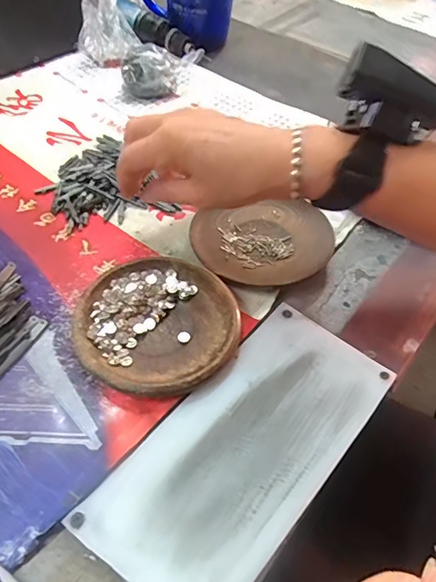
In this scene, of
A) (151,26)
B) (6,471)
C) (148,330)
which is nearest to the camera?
(6,471)

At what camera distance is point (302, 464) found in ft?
0.873

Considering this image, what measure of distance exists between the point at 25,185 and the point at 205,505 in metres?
0.332

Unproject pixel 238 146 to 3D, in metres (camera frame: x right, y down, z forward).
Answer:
(0.013, -0.093, 0.296)

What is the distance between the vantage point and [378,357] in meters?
0.322

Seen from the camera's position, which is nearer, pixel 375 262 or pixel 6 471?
pixel 6 471

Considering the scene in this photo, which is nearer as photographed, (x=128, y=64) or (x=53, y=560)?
(x=53, y=560)

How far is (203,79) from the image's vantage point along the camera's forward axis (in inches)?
22.75

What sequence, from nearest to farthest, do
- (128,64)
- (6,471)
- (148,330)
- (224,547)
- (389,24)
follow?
(224,547) < (6,471) < (148,330) < (128,64) < (389,24)

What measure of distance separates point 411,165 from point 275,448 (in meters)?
0.191

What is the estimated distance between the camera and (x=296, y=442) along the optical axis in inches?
10.79

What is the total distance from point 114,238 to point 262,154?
0.513 ft

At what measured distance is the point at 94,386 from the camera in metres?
0.299

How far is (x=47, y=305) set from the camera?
340mm

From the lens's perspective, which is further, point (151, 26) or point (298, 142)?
point (151, 26)

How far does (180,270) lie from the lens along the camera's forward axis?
13.80 inches

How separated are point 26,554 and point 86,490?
40 millimetres

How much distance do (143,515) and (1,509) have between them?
80 millimetres

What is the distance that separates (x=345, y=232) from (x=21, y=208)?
11.42 inches

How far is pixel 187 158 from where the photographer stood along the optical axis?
0.986 ft

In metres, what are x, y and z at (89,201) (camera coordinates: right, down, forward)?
(-0.115, -0.080, 0.411)

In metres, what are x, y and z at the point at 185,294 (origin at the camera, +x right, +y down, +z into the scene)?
(-0.025, 0.002, 0.340)

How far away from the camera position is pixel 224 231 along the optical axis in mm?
392
